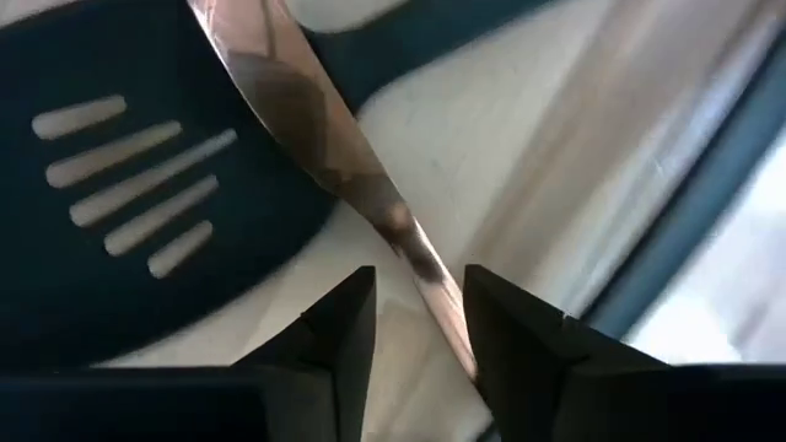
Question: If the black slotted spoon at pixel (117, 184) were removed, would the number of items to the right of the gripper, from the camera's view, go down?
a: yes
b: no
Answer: b

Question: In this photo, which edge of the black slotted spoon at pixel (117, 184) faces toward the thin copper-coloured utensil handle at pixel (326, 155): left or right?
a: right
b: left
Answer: a

